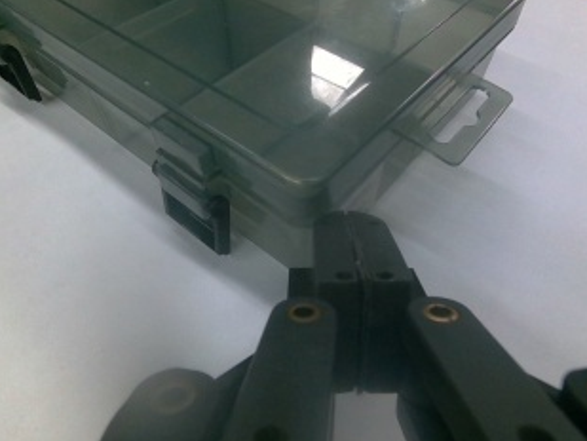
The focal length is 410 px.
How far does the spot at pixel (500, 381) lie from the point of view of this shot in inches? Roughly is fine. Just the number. 2
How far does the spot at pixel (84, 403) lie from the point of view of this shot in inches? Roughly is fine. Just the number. 4
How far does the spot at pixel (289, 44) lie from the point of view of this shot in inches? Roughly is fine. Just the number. 5
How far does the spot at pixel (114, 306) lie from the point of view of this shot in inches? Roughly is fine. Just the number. 5
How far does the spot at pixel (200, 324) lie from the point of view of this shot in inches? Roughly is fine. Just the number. 5
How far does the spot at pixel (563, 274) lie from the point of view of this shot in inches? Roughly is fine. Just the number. 5
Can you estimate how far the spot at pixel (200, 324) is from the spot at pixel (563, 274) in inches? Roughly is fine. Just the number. 5
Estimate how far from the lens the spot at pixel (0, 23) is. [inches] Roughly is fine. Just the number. 6
